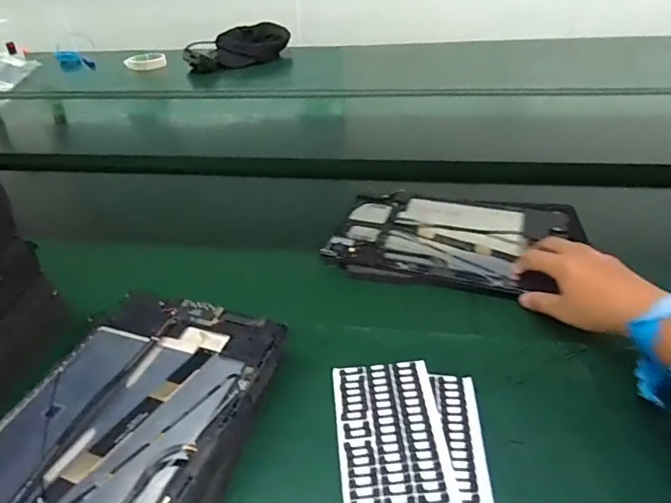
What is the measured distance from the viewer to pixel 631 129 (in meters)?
1.001

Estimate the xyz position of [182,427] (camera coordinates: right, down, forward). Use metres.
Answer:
(-0.096, 0.111, 0.301)

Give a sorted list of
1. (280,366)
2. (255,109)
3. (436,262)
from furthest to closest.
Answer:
(255,109)
(436,262)
(280,366)

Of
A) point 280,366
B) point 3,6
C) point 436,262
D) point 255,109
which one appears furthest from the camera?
point 255,109

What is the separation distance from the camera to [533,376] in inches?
14.40

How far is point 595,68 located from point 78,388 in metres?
1.459

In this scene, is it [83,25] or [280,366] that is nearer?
[280,366]

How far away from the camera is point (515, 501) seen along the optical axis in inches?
11.62

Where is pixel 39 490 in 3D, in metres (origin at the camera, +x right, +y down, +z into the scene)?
(-0.171, 0.138, 0.275)

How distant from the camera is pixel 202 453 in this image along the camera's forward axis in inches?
11.25

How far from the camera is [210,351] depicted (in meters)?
0.349

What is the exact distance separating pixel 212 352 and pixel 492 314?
241 mm

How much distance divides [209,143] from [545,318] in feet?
5.945

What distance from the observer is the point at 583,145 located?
1.093 meters

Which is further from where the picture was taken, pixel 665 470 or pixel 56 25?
pixel 56 25

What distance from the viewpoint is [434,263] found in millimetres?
479

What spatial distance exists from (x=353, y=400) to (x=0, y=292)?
0.971 feet

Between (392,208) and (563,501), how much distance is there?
348 mm

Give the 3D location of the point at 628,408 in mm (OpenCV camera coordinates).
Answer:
(203, 109, 332)

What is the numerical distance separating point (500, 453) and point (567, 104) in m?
0.950

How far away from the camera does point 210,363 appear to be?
0.339m

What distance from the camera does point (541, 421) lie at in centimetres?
33.4
